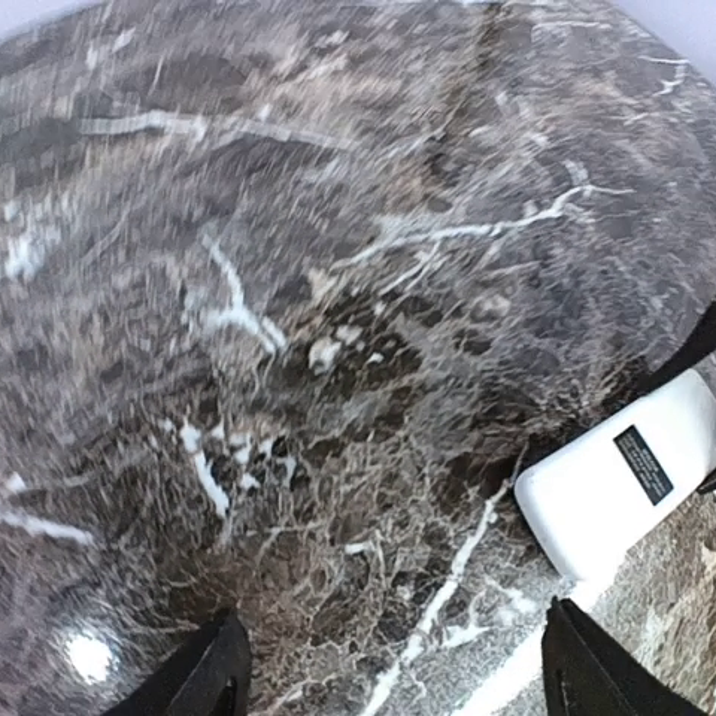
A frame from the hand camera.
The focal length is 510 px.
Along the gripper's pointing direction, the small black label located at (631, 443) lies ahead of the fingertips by 5 inches.
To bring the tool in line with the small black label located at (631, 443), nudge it right.
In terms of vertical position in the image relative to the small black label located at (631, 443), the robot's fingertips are further down.
